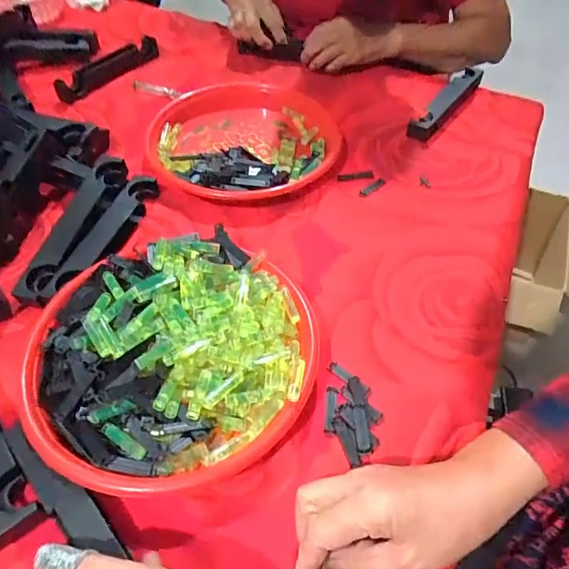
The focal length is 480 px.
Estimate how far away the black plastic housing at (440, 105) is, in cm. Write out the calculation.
Edges: (479, 68), (411, 138)
Actual span ~ 14.5 cm
Span in pixels = sqrt((479 - 411)**2 + (138 - 68)**2) = 98 px
Distance = focal length * actual span / span in pixels = 480 * 14.5 / 98 = 71.0 cm
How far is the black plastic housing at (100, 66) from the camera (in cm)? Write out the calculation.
Edges: (57, 95), (156, 41)
Actual span ~ 17.1 cm
Span in pixels = sqrt((156 - 57)**2 + (95 - 41)**2) = 113 px
Distance = focal length * actual span / span in pixels = 480 * 17.1 / 113 = 72.6 cm
